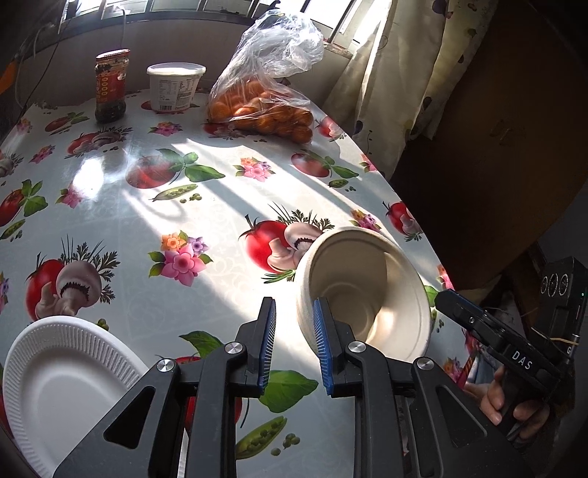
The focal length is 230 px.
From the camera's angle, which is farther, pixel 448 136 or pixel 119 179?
pixel 448 136

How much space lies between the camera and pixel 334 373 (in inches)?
2.75

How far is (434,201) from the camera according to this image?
835mm

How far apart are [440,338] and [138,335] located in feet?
1.112

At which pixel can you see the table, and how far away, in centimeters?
(121, 206), 19.0 centimeters

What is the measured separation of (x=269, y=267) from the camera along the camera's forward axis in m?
0.218

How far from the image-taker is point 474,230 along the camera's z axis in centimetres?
71.2

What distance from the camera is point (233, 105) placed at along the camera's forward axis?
1.057 feet

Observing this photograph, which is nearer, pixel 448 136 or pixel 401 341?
pixel 401 341

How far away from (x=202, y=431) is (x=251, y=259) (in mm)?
179

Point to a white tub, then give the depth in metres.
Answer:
(176,86), 0.289 metres

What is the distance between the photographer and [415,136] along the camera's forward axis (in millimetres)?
801

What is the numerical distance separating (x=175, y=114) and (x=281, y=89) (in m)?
0.208

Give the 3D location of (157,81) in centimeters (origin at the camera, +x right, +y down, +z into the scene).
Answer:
(-23.8, -29.3, 26.5)

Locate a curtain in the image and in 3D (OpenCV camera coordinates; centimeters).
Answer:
(397, 74), at (27.0, -44.4, 40.7)

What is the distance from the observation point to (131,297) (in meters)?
0.149

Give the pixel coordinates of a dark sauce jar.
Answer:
(110, 86)

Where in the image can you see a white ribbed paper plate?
(63, 379)

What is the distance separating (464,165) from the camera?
0.692 metres

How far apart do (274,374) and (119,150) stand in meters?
0.344

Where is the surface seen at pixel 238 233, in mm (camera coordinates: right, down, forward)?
(-56, -14, 227)

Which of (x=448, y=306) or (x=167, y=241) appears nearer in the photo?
(x=448, y=306)
